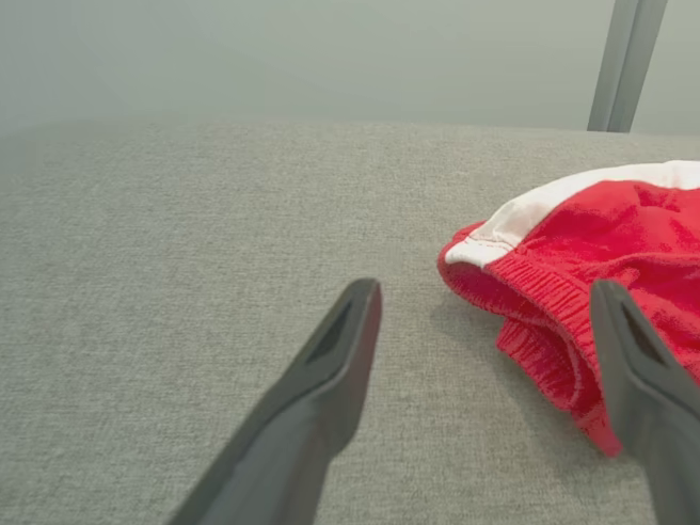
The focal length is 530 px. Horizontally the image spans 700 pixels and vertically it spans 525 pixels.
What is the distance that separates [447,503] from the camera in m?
0.17

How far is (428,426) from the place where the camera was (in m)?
0.19

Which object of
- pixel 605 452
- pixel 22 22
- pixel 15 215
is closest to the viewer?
pixel 605 452

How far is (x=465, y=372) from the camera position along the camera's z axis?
20.5 centimetres

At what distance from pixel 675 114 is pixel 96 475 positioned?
799mm

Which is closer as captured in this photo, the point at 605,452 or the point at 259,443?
the point at 259,443

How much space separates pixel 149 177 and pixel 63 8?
455 millimetres

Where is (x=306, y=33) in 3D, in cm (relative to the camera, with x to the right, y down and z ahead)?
(-5.0, -28.3, 67.1)

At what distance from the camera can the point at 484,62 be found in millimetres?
674

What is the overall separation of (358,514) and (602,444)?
8.6 cm

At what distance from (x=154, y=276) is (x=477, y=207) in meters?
0.17

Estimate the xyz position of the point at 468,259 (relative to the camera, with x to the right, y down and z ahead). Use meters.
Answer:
(0.047, -0.001, 0.202)

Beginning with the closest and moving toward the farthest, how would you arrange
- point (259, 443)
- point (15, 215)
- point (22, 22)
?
point (259, 443)
point (15, 215)
point (22, 22)

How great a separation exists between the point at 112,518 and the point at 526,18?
26.39 inches

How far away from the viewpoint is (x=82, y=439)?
19.8 cm

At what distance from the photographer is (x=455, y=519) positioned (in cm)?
16.3

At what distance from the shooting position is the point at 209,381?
213 millimetres

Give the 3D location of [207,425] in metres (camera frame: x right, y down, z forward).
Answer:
(-0.049, 0.058, 0.198)

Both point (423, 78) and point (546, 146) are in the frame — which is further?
point (423, 78)

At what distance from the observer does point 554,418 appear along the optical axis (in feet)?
0.61

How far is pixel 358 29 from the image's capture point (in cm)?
66.3

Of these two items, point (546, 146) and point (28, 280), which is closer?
point (28, 280)

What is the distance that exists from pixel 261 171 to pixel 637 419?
0.29 metres
